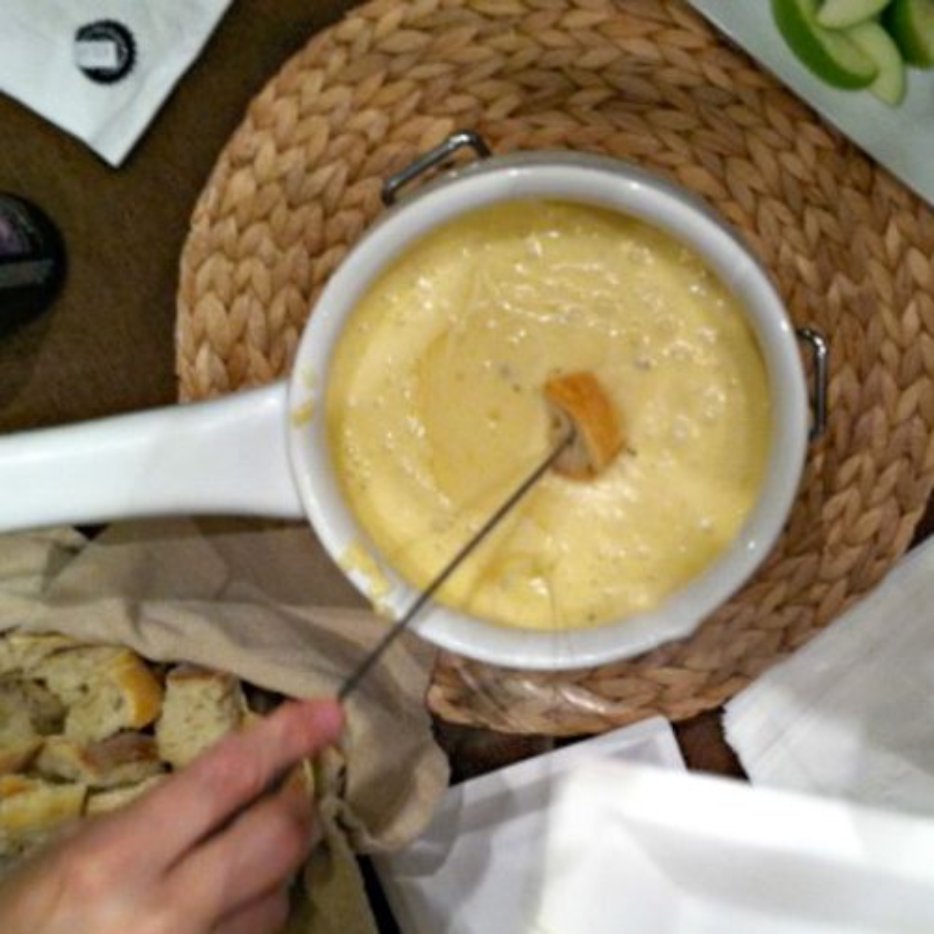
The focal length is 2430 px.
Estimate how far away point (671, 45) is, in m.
0.90
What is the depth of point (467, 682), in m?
0.93
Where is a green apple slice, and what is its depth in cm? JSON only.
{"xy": [882, 60], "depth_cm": 87.0}
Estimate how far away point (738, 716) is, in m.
0.95
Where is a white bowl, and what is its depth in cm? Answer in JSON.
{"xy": [609, 197], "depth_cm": 84.7}
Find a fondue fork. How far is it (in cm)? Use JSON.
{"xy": [452, 568], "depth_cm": 87.7}
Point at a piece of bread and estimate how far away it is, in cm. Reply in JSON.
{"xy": [99, 761], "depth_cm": 93.0}
